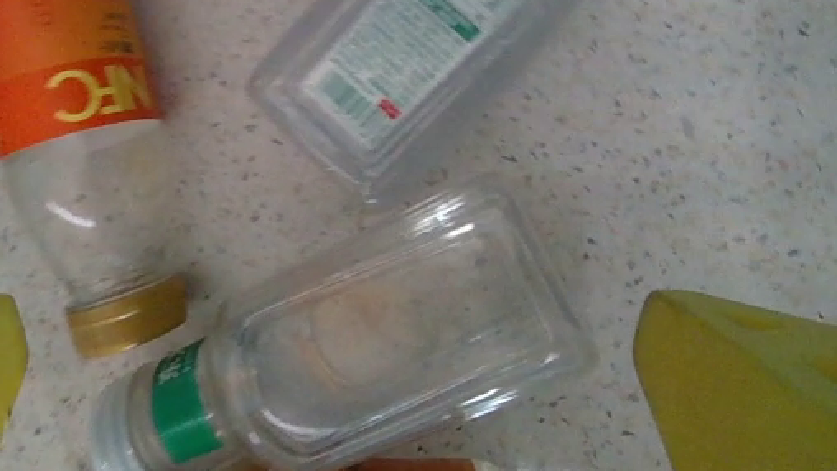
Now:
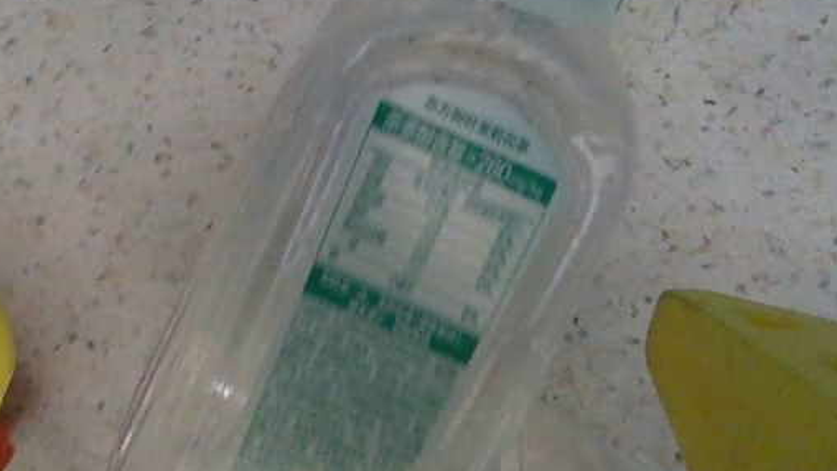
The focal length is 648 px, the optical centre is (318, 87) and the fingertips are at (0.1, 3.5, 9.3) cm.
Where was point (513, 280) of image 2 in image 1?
[507, 7]
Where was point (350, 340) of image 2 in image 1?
[414, 12]
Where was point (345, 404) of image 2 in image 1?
[401, 43]
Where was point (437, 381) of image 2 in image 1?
[453, 45]
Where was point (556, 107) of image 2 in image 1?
out of view
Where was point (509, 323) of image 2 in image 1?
[499, 30]
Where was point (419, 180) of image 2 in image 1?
out of view
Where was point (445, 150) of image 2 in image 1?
out of view
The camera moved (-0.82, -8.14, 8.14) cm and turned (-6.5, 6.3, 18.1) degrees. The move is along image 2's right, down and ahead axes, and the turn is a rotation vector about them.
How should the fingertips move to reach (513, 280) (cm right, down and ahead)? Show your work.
Same point in image 1: (507, 7)
Lens distortion: small
With the camera's turn undone = (507, 7) rotated by (6.5, -6.3, -18.1) degrees = (391, -109)
Disparity in y = -109 - 280 = -389 px
Pixels from centre = -109 - 87 = -196 px
Depth = (focal length × move down - pixels from centre × move ahead) / disparity = (648 × (-8.14) - (-196) × 8.14) / (-389) = (-5274.72 - (-1595.44)) / (-389) = -3679.28 / (-389) = 9.5 cm
Right of the camera = (x - centre x) × depth / focal length = (513 - 318) × 9.5 / 648 = 2.9 cm
Down from the camera = (y - centre y) × depth / focal length = (280 - 87) × 9.5 / 648 = 2.8 cm
Offset = (right, down, depth) - fingertips = (2.9, 2.8, 9.5) - (0.1, 3.5, 9.3) = (2.8, -0.7, 0.2) cm
If I closed now, would that point be between the fingertips? maybe
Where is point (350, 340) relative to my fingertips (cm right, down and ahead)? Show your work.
Same point in image 1: (414, 12)
Lens distortion: small
With the camera's turn undone = (414, 12) rotated by (6.5, -6.3, -18.1) degrees = (304, -77)
Disparity in y = -77 - 340 = -417 px
Pixels from centre = -77 - 87 = -164 px
Depth = (focal length × move down - pixels from centre × move ahead) / disparity = (648 × (-8.14) - (-164) × 8.14) / (-417) = (-5274.72 - (-1334.96)) / (-417) = -3939.76 / (-417) = 9.4 cm
Right of the camera = (x - centre x) × depth / focal length = (350 - 318) × 9.4 / 648 = 0.5 cm
Down from the camera = (y - centre y) × depth / focal length = (340 - 87) × 9.4 / 648 = 3.7 cm
Offset = (right, down, depth) - fingertips = (0.5, 3.7, 9.4) - (0.1, 3.5, 9.3) = (0.4, 0.2, 0.1) cm
If I closed now, would that point be between the fingertips? yes
